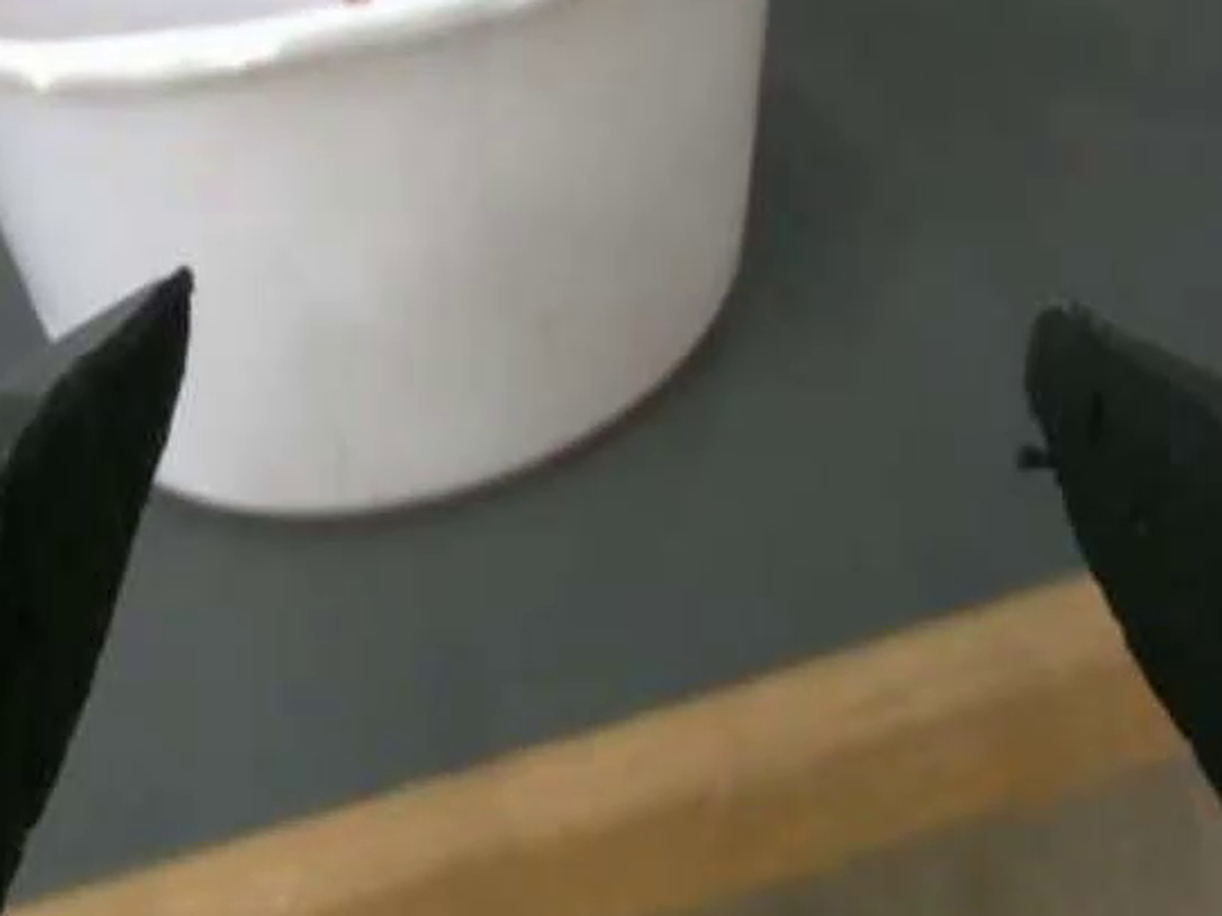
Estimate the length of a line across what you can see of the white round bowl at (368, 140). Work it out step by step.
True size ≈ 16.6 cm
Edge pixels: (3, 232), (760, 43)
Size in the image = √((760 − 3)² + (232 − 43)²) = 780 px
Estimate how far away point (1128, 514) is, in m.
0.104
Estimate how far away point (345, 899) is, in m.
0.178
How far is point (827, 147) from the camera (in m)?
0.338
